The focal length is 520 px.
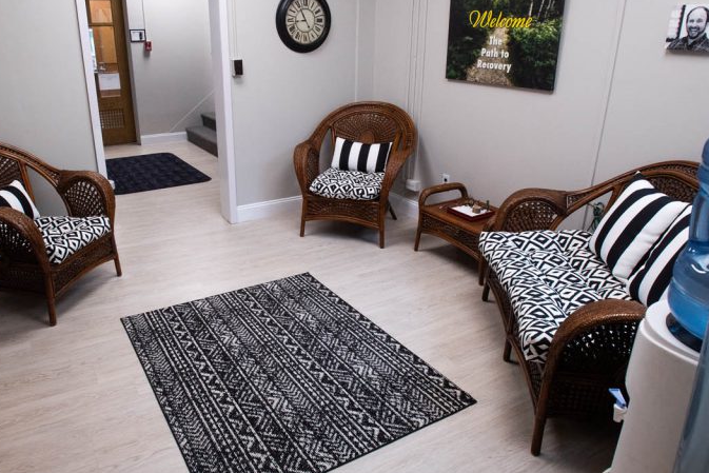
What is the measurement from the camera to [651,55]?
8.72 ft

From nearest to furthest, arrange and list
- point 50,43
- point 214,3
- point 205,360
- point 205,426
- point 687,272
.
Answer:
1. point 687,272
2. point 205,426
3. point 205,360
4. point 50,43
5. point 214,3

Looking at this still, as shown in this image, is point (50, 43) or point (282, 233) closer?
point (50, 43)

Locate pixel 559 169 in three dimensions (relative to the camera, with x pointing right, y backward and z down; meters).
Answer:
(1.20, -3.21, -0.40)

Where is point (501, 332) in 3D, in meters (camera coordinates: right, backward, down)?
(0.75, -2.80, 0.49)

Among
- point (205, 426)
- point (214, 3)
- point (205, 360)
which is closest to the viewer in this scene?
point (205, 426)

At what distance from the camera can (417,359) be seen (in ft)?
8.31

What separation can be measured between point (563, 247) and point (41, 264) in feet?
8.66

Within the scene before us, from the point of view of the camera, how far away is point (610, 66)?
9.30ft

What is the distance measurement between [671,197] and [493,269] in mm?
818

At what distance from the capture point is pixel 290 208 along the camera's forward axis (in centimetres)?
444

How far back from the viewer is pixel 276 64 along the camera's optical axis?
156 inches

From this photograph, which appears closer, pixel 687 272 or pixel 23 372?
pixel 687 272

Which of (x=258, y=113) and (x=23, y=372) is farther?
(x=258, y=113)

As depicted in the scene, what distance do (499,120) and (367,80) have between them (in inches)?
54.0

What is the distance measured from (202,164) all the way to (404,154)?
299 cm

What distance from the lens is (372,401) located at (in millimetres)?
2241

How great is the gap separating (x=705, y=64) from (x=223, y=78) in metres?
2.87

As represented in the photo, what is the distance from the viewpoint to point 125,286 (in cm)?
312

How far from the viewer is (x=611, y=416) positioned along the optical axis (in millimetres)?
2008

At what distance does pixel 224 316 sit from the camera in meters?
2.83

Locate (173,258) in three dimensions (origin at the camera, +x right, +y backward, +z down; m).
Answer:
(-1.26, -3.51, 0.15)

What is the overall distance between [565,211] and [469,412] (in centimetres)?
129
